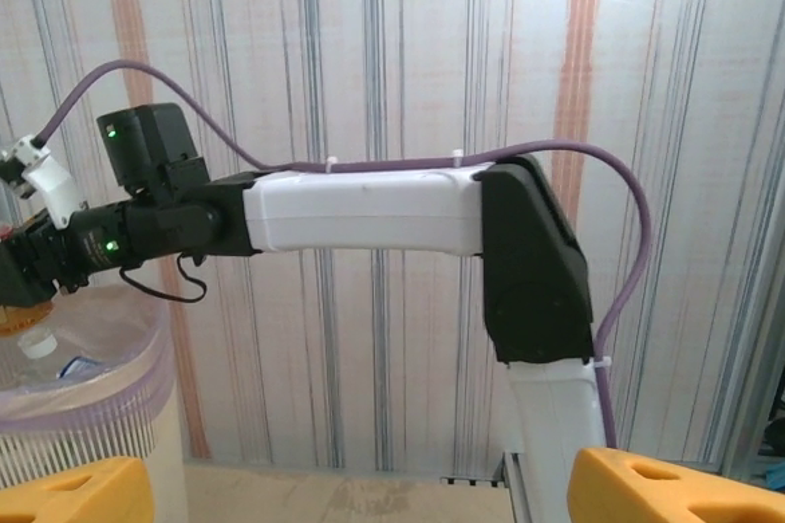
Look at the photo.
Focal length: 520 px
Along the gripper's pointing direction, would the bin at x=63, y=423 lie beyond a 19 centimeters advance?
yes
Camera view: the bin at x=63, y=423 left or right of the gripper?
left
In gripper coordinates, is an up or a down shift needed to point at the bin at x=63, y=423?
down
